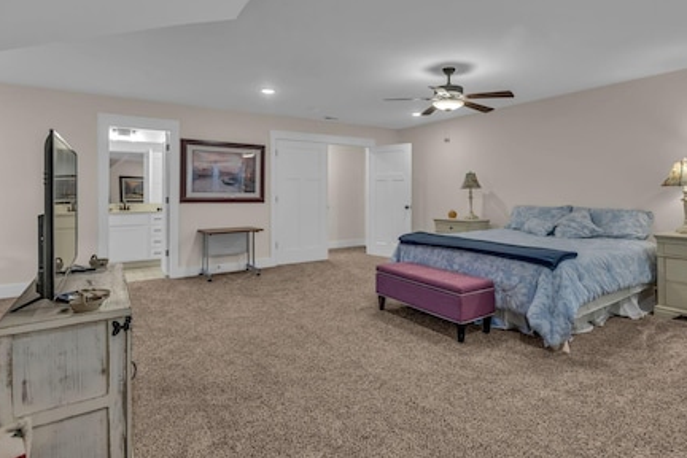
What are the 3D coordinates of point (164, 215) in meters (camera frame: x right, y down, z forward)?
(-2.34, -0.21, 5.70)

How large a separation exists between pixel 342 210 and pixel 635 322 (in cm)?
563

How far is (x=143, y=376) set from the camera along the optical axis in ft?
8.98

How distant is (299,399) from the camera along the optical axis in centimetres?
238

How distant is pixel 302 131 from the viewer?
21.2 feet

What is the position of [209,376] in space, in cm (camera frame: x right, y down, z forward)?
(-81, 89, 272)

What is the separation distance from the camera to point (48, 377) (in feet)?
5.15

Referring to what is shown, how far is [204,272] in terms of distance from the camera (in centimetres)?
581

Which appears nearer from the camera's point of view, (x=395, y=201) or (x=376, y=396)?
(x=376, y=396)

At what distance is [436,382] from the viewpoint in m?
2.50

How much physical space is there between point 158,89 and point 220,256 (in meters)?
2.31

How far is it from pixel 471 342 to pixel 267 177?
4.12 metres

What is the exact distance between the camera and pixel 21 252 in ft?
15.9

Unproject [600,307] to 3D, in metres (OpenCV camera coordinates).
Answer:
(2.07, 0.62, 3.21)

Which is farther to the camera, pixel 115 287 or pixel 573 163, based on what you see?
pixel 573 163

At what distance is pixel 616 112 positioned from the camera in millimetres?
4192

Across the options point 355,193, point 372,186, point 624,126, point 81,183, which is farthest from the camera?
point 355,193

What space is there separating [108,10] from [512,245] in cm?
325

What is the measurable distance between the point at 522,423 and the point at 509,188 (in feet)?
13.3

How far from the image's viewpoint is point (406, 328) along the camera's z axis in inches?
135

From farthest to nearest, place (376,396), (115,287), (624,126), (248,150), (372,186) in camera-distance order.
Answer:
(372,186), (248,150), (624,126), (376,396), (115,287)

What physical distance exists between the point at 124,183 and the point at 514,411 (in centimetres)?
724

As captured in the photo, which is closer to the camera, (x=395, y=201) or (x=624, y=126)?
(x=624, y=126)
